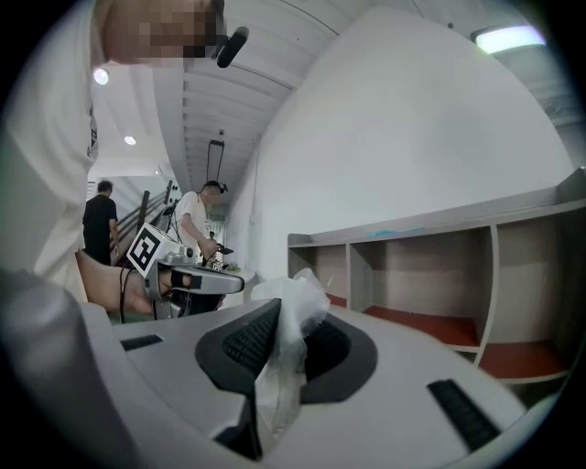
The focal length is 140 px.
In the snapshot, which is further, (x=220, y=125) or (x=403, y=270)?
(x=220, y=125)

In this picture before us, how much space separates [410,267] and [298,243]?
0.445m

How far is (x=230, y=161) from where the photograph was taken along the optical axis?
2.250 meters

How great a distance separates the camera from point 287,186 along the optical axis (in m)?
0.947

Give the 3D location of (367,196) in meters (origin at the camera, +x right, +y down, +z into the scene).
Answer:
(0.258, -0.126, 0.443)

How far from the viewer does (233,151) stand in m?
1.991

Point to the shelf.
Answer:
(440, 267)

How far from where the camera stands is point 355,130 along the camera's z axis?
47.6cm

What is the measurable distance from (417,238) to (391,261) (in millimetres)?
101

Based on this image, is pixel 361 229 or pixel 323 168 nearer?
pixel 361 229

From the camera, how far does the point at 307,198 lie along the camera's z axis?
0.741m

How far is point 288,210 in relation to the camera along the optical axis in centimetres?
89.6

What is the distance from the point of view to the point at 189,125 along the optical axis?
1306mm

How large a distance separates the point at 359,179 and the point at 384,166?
10.3 cm

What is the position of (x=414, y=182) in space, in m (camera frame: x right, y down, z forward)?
(0.345, -0.143, 0.310)

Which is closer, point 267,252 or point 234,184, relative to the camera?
point 267,252

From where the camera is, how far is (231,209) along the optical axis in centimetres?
353.0

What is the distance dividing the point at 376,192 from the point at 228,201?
4.402 meters
